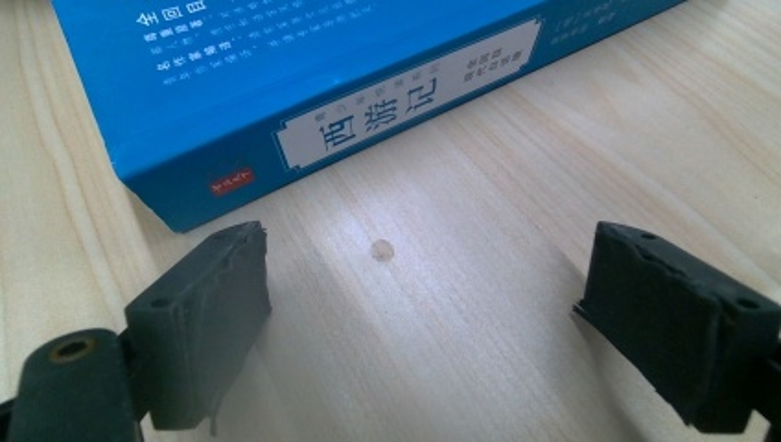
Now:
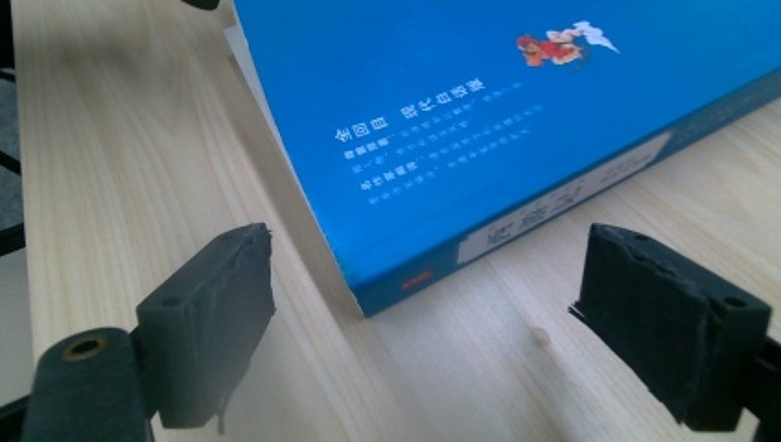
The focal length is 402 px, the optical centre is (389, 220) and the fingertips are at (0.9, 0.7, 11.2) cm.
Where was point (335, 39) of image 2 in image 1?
out of view
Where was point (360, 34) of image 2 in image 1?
out of view
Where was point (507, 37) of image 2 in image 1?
out of view
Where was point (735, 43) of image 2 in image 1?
out of view
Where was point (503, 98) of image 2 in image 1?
out of view
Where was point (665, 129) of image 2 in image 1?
[533, 14]
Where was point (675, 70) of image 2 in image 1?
out of view
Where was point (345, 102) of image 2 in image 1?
out of view
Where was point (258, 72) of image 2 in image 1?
out of view
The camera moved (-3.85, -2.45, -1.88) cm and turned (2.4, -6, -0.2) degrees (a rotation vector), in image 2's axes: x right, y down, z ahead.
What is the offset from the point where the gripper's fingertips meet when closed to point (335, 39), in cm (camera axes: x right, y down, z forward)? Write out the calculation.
In image 1: out of view, so can't triangulate
Estimated depth ≈ 15.3 cm
Right of the camera = (x − centre x) × depth / focal length = (335 − 389) × 15.3 / 402 = -2.1 cm
Down from the camera = (y − centre y) × depth / focal length = (39 − 220) × 15.3 / 402 = -6.9 cm
From the fingertips = (right, down, depth) − fingertips = (-2.1, -6.9, 15.3) − (0.9, 0.7, 11.2) = (-3.0, -7.6, 4.1) cm
Would closing now pinch that exact spot? no
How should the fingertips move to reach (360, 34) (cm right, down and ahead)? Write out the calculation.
In image 1: out of view, so can't triangulate
Estimated depth ≈ 15.5 cm
Right of the camera = (x − centre x) × depth / focal length = (360 − 389) × 15.5 / 402 = -1.1 cm
Down from the camera = (y − centre y) × depth / focal length = (34 − 220) × 15.5 / 402 = -7.2 cm
From the fingertips = (right, down, depth) − fingertips = (-1.1, -7.2, 15.5) − (0.9, 0.7, 11.2) = (-2.0, -7.9, 4.3) cm
Would closing now pinch that exact spot? no
